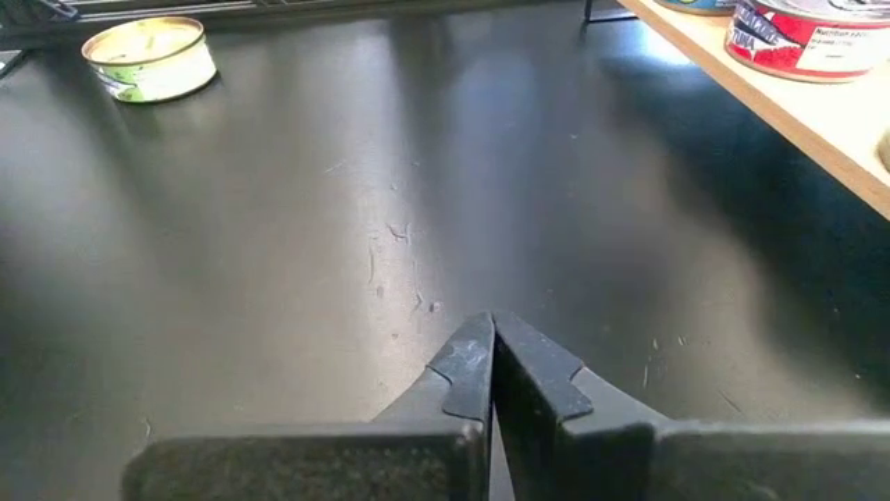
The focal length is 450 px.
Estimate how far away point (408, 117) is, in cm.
31.7
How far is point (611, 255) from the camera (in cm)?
22.3
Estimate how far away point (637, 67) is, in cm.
36.3
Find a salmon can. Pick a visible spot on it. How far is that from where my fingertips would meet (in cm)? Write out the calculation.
Where the fingertips would meet: pixel (496, 330), depth ≈ 10.9 cm
Salmon can: pixel (149, 60), depth ≈ 31.4 cm
Ahead = object depth − fingertip depth = 31.4 − 10.9 = 20.5 cm
Right of the fingertips ≈ -22.3 cm
Down from the fingertips ≈ -15.4 cm
Distance = √(ahead² + right² + down²) = √(20.5² + (-22.3)² + (-15.4)²) = 34.0 cm
